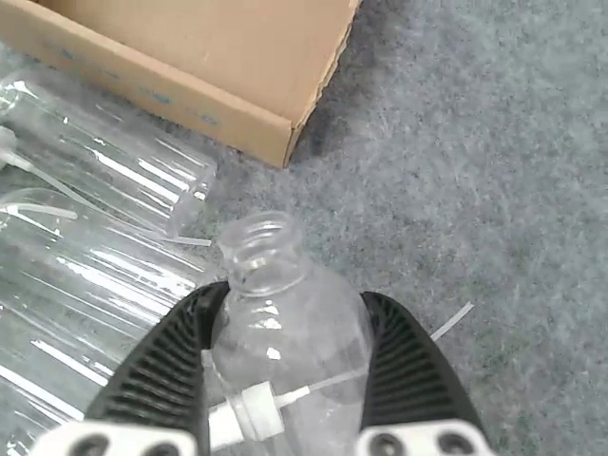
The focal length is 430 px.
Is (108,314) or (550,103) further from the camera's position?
(550,103)

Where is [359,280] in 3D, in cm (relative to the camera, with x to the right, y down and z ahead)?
(2.4, 2.6, 21.6)

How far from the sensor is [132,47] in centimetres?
22.6

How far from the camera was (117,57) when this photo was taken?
17.4cm

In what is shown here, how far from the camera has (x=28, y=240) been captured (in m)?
0.205

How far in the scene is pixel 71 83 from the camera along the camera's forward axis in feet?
0.721

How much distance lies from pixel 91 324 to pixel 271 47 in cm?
16.7

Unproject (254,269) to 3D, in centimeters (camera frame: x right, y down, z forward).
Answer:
(-1.7, 1.2, 12.7)

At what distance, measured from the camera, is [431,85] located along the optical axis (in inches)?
9.41

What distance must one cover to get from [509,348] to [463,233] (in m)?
0.062

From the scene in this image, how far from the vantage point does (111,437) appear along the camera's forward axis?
0.074 meters

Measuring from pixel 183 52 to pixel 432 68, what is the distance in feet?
0.447

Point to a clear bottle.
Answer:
[276, 304]

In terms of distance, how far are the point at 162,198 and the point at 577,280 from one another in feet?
0.715

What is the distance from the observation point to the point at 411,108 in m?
0.236

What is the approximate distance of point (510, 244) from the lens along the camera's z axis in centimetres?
22.7
